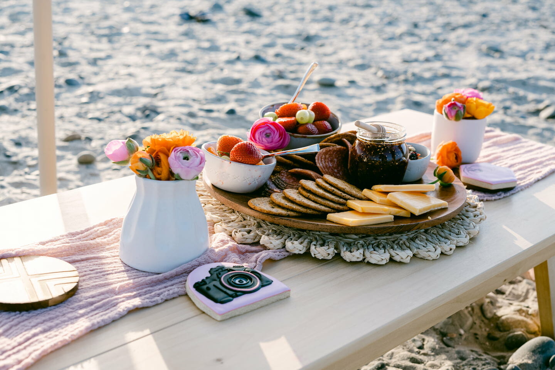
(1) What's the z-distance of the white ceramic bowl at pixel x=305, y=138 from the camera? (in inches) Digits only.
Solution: 44.4
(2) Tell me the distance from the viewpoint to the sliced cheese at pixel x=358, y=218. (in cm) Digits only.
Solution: 95.9
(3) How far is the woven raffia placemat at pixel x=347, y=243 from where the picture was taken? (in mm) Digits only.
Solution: 977
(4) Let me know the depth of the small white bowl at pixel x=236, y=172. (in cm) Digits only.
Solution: 101.7
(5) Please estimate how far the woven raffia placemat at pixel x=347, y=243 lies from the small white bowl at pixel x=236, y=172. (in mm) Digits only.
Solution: 167
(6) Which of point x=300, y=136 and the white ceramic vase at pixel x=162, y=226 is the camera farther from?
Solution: point x=300, y=136
